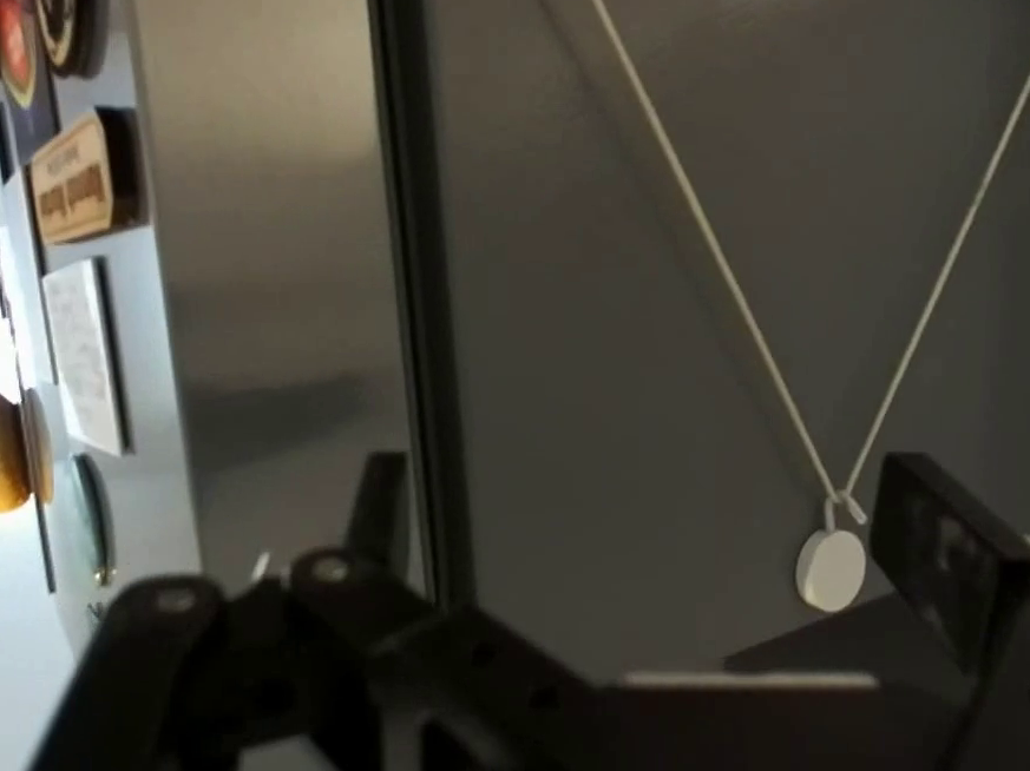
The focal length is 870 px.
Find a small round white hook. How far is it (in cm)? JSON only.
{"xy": [830, 569], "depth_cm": 34.1}
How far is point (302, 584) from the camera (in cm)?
11.1
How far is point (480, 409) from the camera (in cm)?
27.0
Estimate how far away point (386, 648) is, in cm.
9.4
